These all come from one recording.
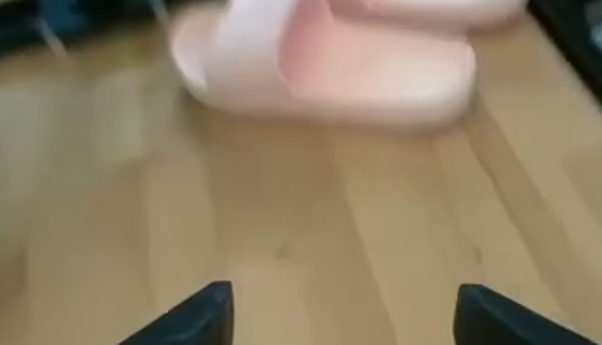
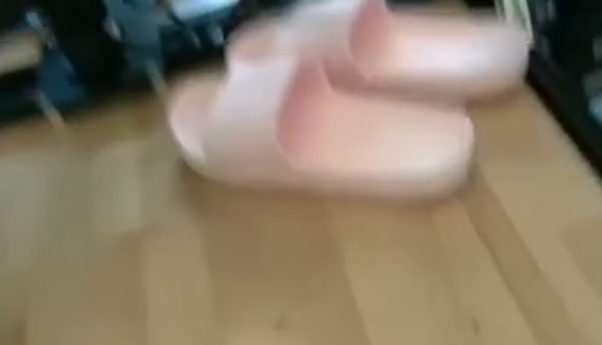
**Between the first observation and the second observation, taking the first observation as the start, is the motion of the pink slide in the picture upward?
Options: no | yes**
no

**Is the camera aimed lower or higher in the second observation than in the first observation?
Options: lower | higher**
higher

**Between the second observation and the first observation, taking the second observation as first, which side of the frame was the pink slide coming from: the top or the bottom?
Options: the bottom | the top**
the bottom

